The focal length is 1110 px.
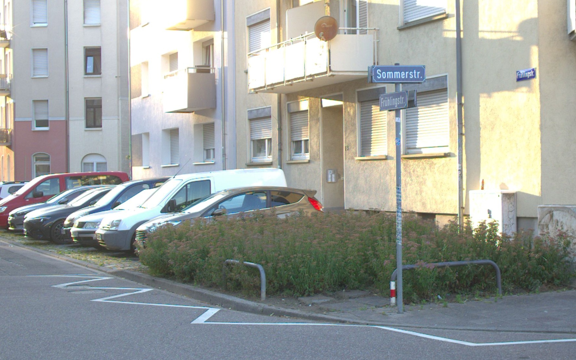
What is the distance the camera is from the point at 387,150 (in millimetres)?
25883

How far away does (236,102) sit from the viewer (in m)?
34.9

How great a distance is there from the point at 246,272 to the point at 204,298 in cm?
75

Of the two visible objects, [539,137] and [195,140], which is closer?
[539,137]

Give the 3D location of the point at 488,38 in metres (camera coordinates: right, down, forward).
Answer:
(3.89, -2.72, 21.58)

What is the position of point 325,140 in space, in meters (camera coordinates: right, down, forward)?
(0.96, -1.02, 28.94)

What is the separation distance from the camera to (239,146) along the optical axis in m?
34.8

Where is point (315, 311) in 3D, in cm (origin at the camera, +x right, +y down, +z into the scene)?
(33, 156, 1338)

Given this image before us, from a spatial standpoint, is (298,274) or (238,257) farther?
(238,257)

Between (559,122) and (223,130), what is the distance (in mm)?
18919

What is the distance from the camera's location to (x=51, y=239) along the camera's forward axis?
30.5 m

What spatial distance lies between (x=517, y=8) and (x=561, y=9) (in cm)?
114

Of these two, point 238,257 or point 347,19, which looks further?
point 347,19

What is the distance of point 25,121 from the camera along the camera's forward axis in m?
75.6

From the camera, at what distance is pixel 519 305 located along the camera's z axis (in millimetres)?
13378

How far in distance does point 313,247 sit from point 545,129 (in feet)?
21.8

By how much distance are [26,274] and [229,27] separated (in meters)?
17.3

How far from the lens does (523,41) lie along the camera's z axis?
67.0 feet

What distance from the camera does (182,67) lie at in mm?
41565

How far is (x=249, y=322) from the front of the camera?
12.4m

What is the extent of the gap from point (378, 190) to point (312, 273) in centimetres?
1145

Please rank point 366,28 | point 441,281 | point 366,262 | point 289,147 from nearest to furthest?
point 441,281
point 366,262
point 366,28
point 289,147

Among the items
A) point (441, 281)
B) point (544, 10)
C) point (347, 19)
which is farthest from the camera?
point (347, 19)
